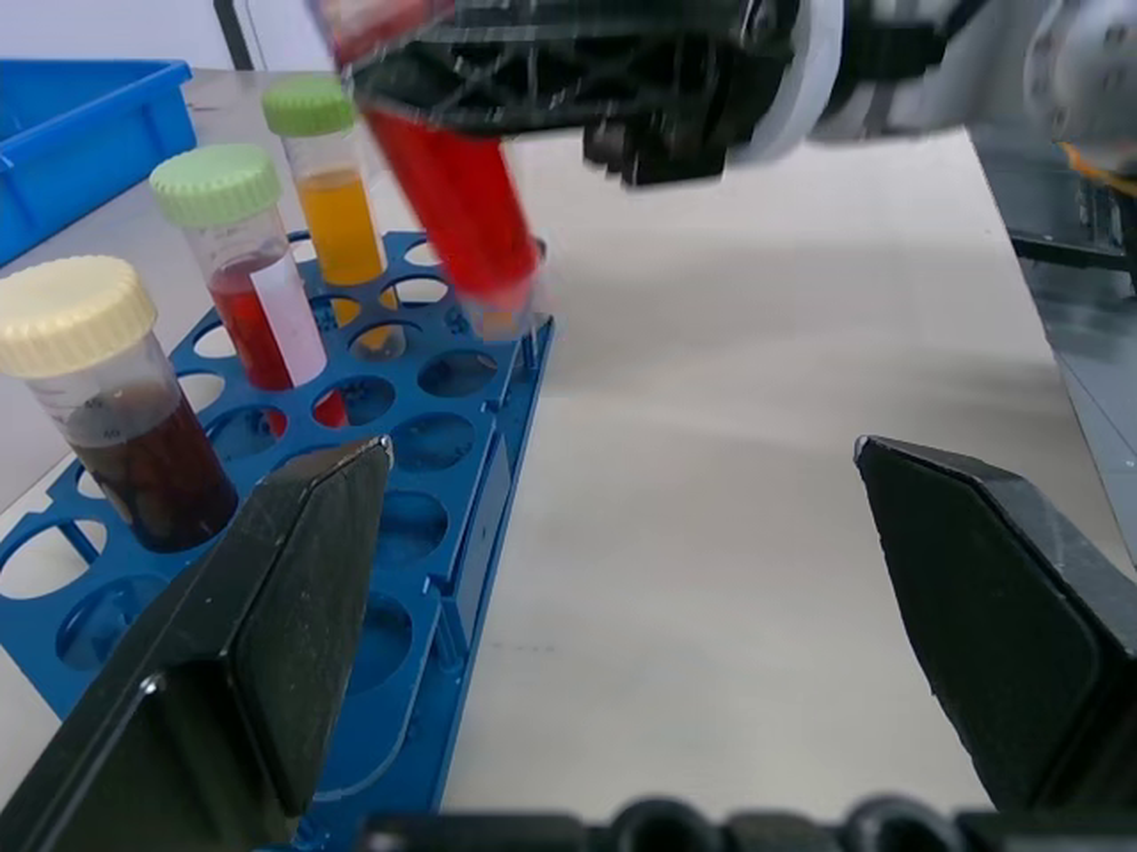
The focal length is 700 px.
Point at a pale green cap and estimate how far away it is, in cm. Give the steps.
Location: (215, 185)
Edges: (159, 204), (271, 167)
Span in pixels = sqrt((271 - 159)^2 + (204 - 167)^2) = 118 px
Actual span ≈ 3.3 cm
Distance = focal length * actual span / span in pixels = 700 * 3.3 / 118 = 19.6 cm
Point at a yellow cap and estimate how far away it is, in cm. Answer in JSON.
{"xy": [73, 311], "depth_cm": 14.6}
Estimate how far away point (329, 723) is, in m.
0.08
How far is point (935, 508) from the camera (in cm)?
8.3
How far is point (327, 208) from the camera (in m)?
0.28
